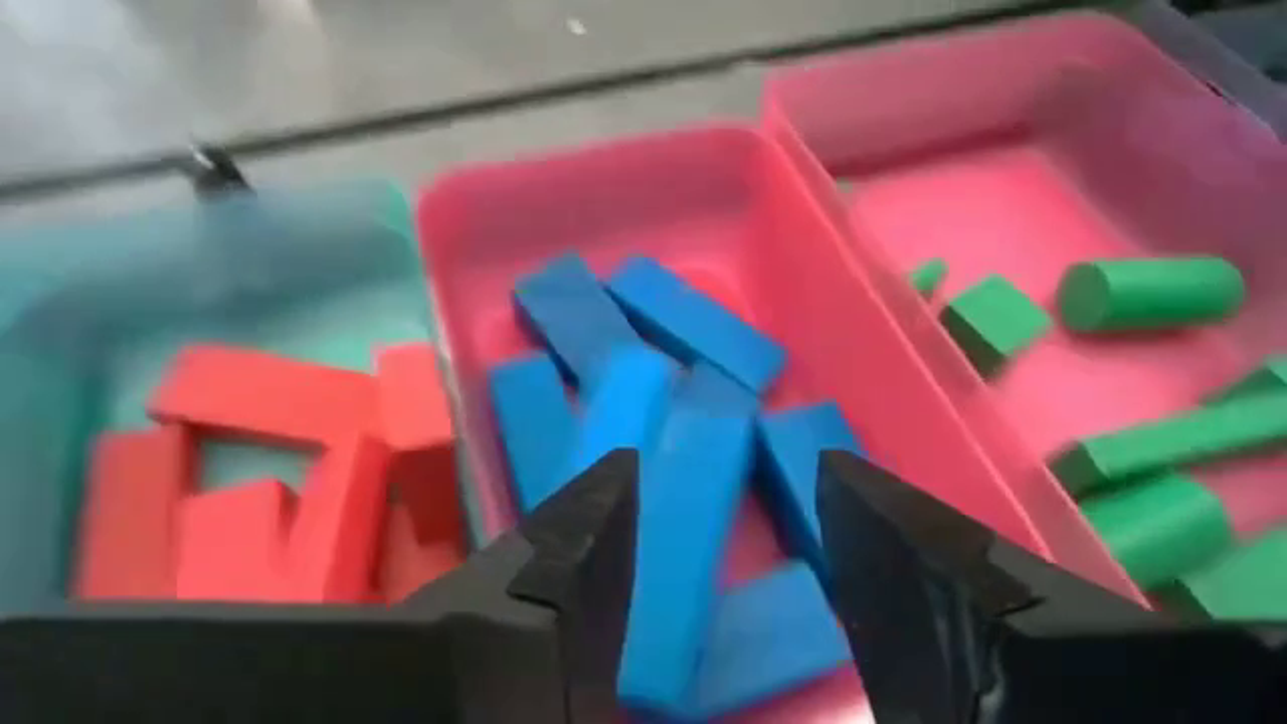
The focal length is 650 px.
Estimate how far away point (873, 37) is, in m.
0.41
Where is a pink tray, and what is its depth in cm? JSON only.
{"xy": [1034, 149], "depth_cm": 33.6}
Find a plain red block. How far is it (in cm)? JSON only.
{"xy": [141, 469], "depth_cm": 21.1}
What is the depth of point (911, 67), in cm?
27.3
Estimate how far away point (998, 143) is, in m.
0.33
